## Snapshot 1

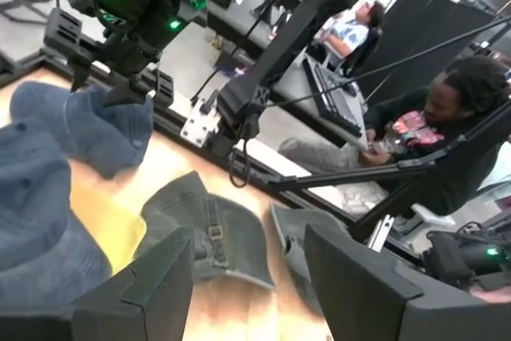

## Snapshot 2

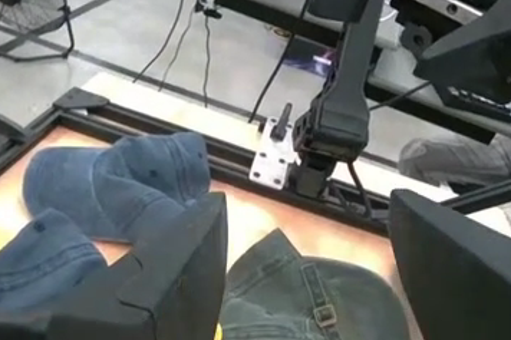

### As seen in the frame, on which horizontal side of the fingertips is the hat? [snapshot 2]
left

